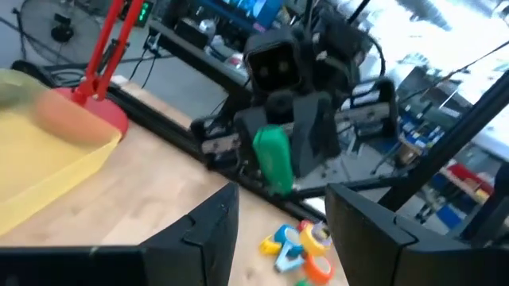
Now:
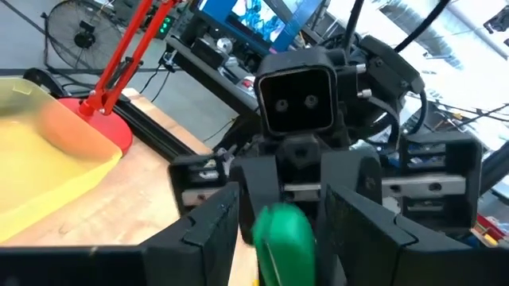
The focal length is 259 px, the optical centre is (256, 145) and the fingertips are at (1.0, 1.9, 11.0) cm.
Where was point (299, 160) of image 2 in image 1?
[280, 107]
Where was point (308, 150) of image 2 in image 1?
[286, 101]
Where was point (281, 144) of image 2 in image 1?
[267, 98]
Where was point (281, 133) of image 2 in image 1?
[267, 92]
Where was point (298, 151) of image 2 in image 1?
[279, 102]
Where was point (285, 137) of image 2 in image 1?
[270, 93]
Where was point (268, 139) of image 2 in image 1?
[258, 97]
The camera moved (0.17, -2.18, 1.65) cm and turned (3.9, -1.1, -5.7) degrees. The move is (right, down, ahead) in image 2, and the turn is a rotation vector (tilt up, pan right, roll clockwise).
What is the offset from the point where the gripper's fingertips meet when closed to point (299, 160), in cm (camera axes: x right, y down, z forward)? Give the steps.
Same point in image 1: (280, 107)
Lens distortion: small
Without the rotation = (280, 107) rotated by (-3.9, 1.1, 5.7) degrees = (288, 128)
Shift in y = 128 - 160 = -32 px
Pixels from centre = 128 - 145 = -17 px
Depth = (focal length * move down - pixels from centre * move ahead) / shift = (259 * (-2.18) - (-17) * 1.65) / (-32) = (-564.62 - (-28.05)) / (-32) = -536.57 / (-32) = 16.8 cm
Right of the camera = (x - centre x) * depth / focal length = (299 - 256) * 16.8 / 259 = 2.8 cm
Down from the camera = (y - centre y) * depth / focal length = (160 - 145) * 16.8 / 259 = 1.0 cm
From the fingertips = (right, down, depth) - fingertips = (2.8, 1.0, 16.8) - (1.0, 1.9, 11.0) = (1.8, -0.9, 5.8) cm
Between the fingers? no
